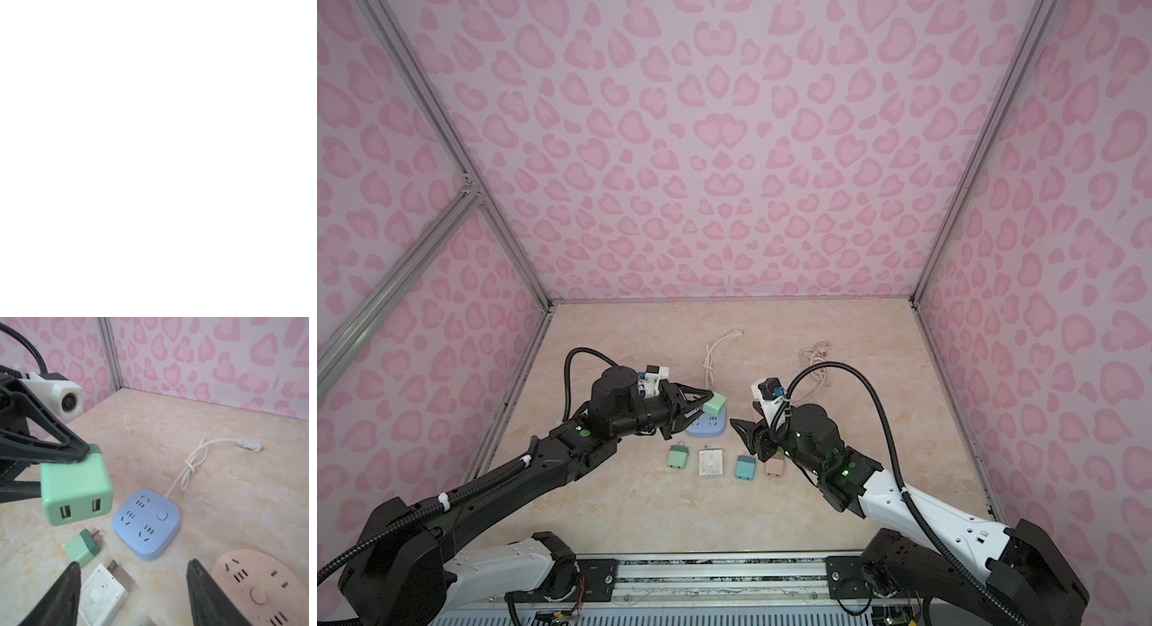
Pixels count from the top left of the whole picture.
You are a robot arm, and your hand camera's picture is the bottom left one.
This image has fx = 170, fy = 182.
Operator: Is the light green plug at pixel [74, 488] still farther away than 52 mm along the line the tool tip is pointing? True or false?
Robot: false
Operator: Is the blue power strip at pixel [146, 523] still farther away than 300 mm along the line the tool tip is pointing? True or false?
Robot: false
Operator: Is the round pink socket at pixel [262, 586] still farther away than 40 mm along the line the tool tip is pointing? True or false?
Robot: true
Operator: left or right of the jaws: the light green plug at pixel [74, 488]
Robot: left
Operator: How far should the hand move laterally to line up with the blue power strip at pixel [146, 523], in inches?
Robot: right 1.0 in
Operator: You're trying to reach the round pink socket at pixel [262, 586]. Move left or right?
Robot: right
